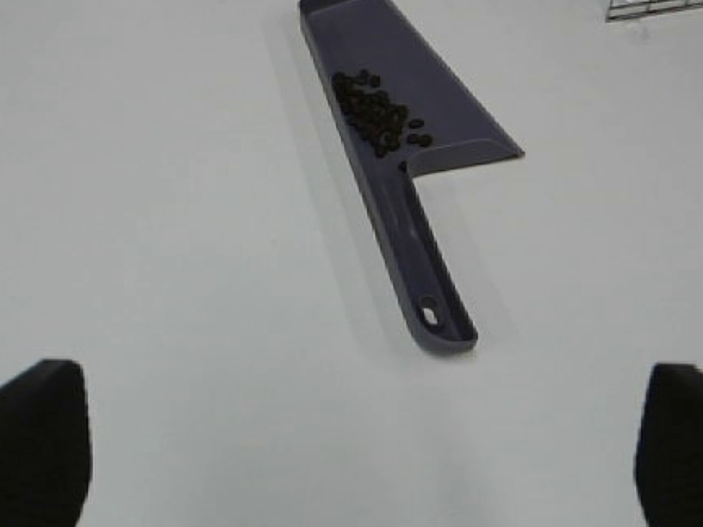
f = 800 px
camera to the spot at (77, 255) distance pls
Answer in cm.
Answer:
45.1 cm
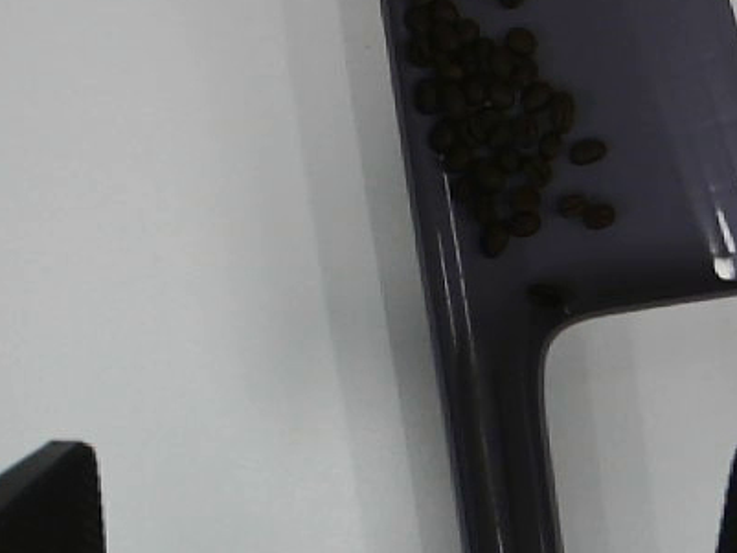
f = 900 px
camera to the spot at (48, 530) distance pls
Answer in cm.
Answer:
9.9 cm
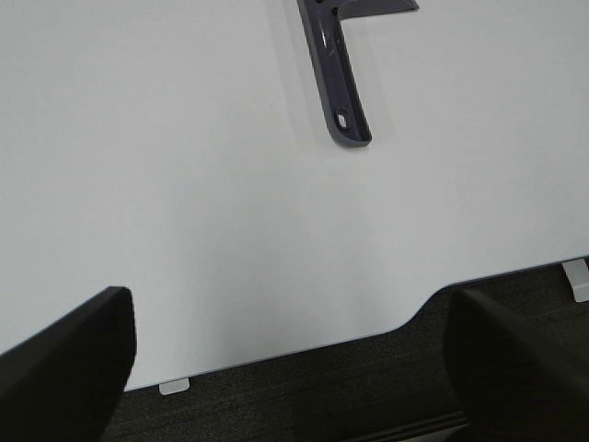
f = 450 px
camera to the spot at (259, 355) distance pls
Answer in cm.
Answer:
31.2 cm
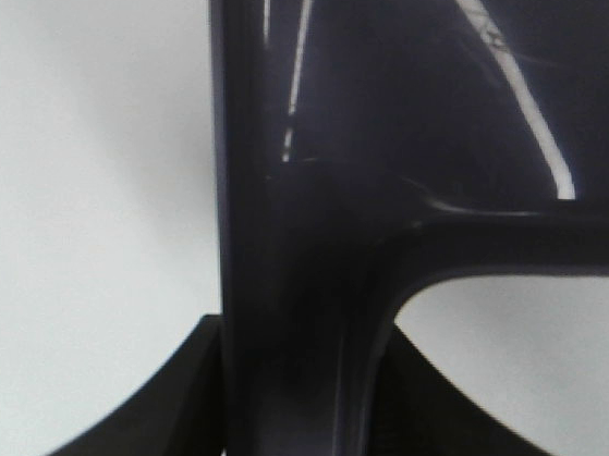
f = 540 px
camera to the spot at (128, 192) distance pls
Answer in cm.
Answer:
17.7 cm
